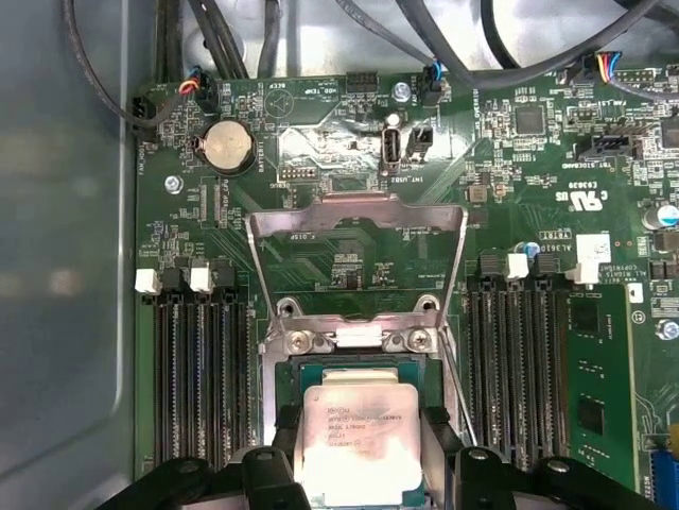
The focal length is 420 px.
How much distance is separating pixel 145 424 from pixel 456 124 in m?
0.173

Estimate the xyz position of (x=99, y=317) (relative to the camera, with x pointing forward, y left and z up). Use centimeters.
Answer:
(15.1, 8.6, -2.1)

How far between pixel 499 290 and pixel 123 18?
18.6 cm

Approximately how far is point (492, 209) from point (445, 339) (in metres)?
0.055

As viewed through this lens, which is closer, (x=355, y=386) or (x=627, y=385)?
(x=627, y=385)

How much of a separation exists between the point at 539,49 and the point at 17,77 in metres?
0.197

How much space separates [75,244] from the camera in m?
0.139

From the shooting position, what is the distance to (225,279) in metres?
0.158

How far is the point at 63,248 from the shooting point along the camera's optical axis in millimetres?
133

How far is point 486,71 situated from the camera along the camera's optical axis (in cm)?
16.9

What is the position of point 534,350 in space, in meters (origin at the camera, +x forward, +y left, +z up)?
(0.161, -0.076, -0.035)

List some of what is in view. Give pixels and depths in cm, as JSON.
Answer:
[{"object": "cpu", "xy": [355, 440], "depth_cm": 15.3}]

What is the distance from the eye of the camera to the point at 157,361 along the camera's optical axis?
0.546 ft

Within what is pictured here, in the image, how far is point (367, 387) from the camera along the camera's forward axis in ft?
0.515

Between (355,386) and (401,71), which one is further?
(401,71)

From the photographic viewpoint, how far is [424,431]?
142 millimetres

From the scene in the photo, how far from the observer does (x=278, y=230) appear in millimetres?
166

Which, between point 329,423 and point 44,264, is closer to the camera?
point 44,264
